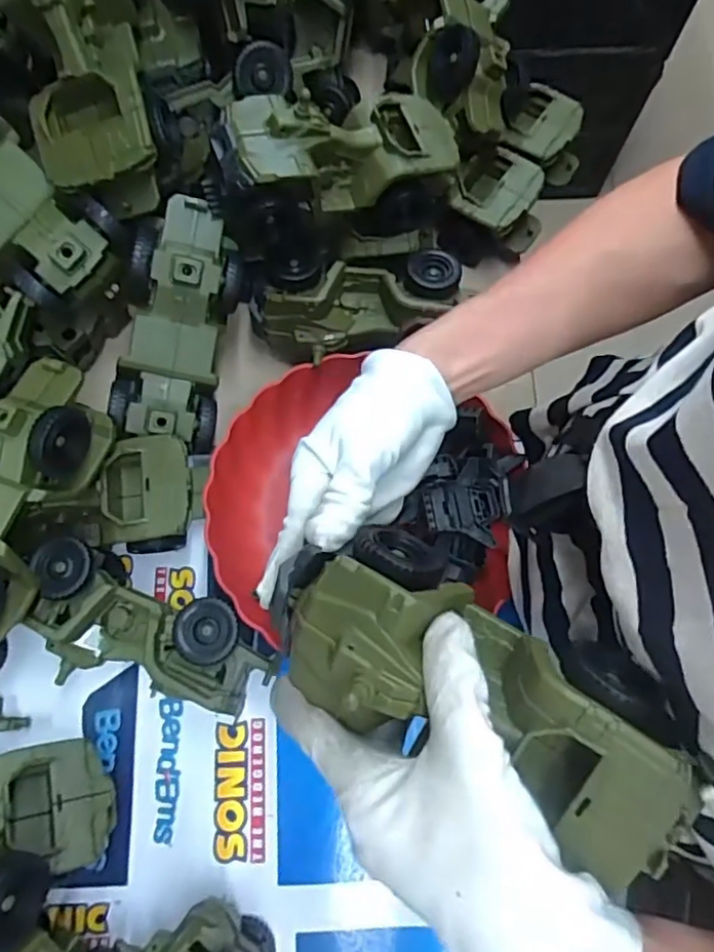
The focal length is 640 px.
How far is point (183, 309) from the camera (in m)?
0.46
